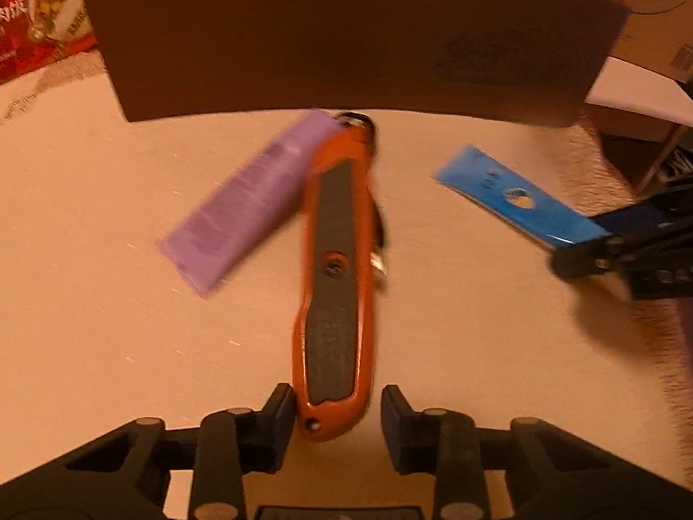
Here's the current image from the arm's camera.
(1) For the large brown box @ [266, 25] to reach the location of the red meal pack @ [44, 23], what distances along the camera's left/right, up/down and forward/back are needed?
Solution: 0.251 meters to the left / 0.113 meters up / 0.068 meters forward
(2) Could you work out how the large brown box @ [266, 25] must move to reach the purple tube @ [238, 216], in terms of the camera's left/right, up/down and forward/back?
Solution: 0.009 meters to the left / 0.115 meters down / 0.002 meters forward
